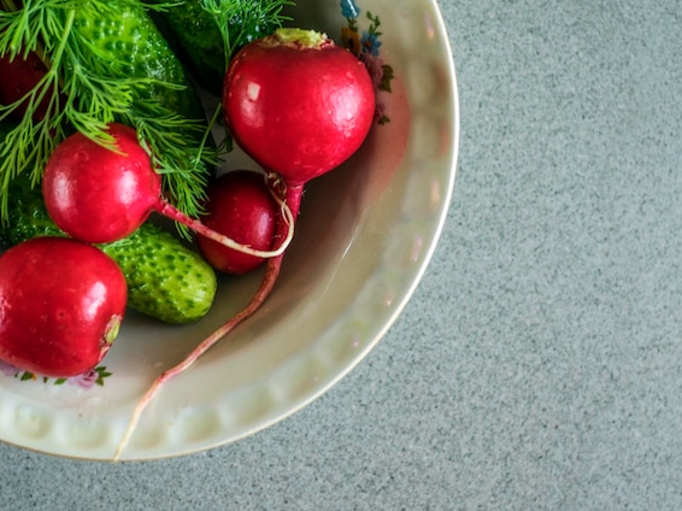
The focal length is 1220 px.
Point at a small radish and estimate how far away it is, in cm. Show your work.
Pixel: (284, 137)
Endpoints: (118, 456), (324, 36)
Apparent size = √((324 - 118)² + (456 - 36)²) = 468 px
Real size ≈ 11.2 cm
Distance = focal length · real size / apparent size = 1220 · 11.2 / 468 = 29.2 cm
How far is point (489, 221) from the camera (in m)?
0.377
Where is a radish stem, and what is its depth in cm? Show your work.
Pixel: (234, 319)
Endpoints: (116, 459), (301, 184)
Apparent size = √((301 - 116)² + (459 - 184)²) = 331 px
Real size ≈ 8.5 cm
Distance = focal length · real size / apparent size = 1220 · 8.5 / 331 = 31.3 cm
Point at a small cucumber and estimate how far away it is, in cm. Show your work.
Pixel: (137, 258)
Endpoints: (10, 207), (212, 299)
Apparent size = √((212 - 10)² + (299 - 207)²) = 222 px
Real size ≈ 5.7 cm
Distance = focal length · real size / apparent size = 1220 · 5.7 / 222 = 31.3 cm
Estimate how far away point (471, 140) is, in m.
0.376
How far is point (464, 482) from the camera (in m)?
0.379
